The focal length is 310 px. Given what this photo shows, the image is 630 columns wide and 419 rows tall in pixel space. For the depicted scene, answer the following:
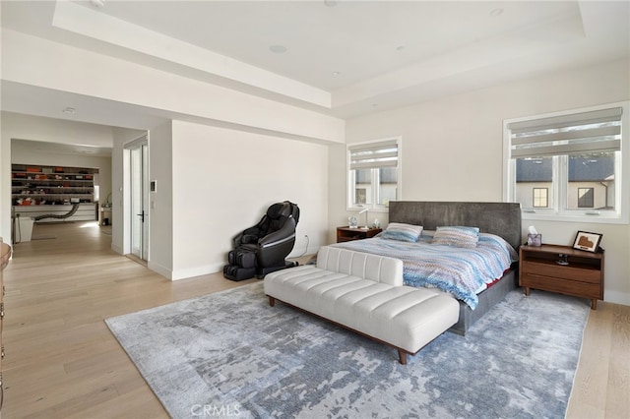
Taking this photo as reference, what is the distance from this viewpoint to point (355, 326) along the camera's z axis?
2525 millimetres

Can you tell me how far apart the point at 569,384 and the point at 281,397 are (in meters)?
1.92

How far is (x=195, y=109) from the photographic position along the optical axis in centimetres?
426

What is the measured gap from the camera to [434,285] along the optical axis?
296cm

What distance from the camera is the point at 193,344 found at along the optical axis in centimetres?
262

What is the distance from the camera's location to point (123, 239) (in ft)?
21.0

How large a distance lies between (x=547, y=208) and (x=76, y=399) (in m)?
5.24

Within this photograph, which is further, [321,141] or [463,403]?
[321,141]

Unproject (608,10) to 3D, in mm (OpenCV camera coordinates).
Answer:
(2457, -1667, 2590)

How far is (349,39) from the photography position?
3.67 metres

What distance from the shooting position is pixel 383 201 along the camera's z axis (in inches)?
237

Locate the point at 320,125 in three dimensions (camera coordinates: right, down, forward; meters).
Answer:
(0.10, -1.63, 5.99)

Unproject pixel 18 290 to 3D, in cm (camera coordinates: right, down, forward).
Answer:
(-384, 105, 401)

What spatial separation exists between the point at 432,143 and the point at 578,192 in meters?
2.02

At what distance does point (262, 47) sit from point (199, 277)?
336 centimetres

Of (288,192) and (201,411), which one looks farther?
(288,192)

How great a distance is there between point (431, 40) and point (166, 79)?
3316 millimetres

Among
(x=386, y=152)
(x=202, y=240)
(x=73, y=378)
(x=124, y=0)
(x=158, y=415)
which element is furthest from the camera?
(x=386, y=152)

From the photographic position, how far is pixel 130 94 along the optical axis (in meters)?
3.68

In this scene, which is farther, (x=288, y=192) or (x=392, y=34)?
(x=288, y=192)

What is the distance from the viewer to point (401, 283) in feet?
9.92

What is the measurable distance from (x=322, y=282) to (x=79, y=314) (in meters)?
2.61

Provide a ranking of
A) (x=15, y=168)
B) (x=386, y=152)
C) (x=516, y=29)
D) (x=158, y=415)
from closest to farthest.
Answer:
(x=158, y=415) < (x=516, y=29) < (x=386, y=152) < (x=15, y=168)
